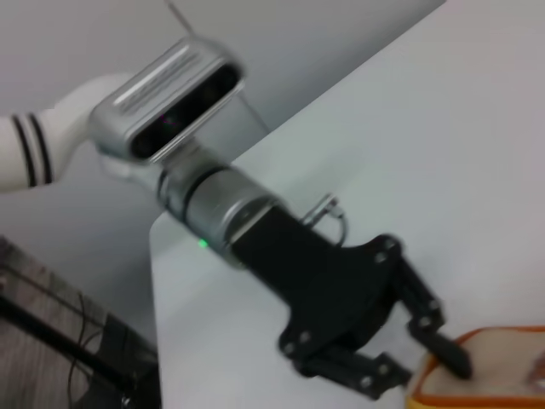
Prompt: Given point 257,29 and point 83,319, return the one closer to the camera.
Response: The nearer one is point 257,29.

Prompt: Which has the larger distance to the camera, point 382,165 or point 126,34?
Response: Point 126,34 is more distant.

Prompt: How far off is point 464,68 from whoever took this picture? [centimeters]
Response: I'd estimate 60.3 centimetres.

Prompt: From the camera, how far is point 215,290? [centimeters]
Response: 58.5 centimetres from the camera.

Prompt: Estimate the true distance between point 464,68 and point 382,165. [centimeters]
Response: Roughly 15.7 centimetres.

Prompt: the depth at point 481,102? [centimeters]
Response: About 54.8 centimetres.

